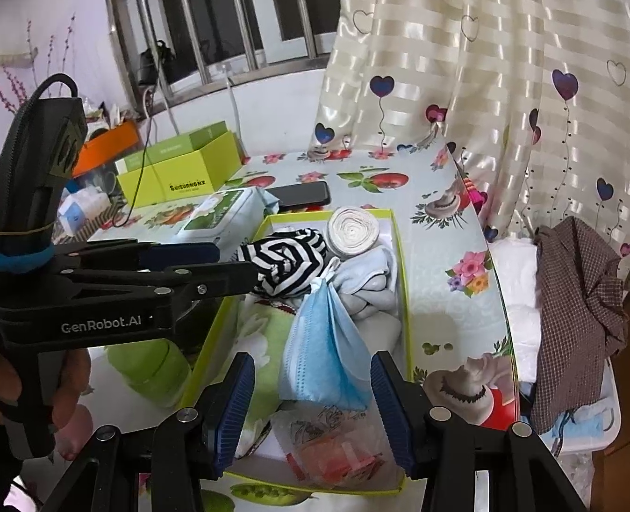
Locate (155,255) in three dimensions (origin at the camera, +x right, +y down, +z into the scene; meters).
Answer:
(-0.109, -0.003, 0.175)

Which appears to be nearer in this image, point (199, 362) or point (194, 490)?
point (194, 490)

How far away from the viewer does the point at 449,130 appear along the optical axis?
478 millimetres

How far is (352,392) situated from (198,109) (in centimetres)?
74.1

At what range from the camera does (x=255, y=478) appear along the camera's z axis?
14.3cm

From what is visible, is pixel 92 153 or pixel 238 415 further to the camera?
pixel 92 153

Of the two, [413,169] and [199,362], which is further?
[413,169]

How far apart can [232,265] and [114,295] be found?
0.073 meters

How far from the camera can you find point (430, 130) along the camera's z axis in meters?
0.508

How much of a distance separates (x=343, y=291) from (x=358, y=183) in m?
0.307

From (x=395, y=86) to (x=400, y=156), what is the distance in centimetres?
14.9

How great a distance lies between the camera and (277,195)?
0.456 m

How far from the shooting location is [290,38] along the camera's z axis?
53.9 centimetres

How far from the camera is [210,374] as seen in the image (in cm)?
20.3

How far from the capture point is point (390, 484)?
4.65 inches

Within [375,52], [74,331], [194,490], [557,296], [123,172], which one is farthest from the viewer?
[123,172]

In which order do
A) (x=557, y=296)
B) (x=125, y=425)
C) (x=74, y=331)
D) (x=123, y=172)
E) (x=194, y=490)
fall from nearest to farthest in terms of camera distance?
(x=194, y=490)
(x=74, y=331)
(x=125, y=425)
(x=557, y=296)
(x=123, y=172)

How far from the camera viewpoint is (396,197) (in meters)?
0.416

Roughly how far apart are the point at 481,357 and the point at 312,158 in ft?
1.738

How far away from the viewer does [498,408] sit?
150 millimetres

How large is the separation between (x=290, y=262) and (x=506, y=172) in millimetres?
483

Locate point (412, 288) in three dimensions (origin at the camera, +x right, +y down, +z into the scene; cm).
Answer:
(9.6, 3.1, 26.8)

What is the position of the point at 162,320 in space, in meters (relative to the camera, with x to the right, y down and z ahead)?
(-0.060, 0.024, 0.099)
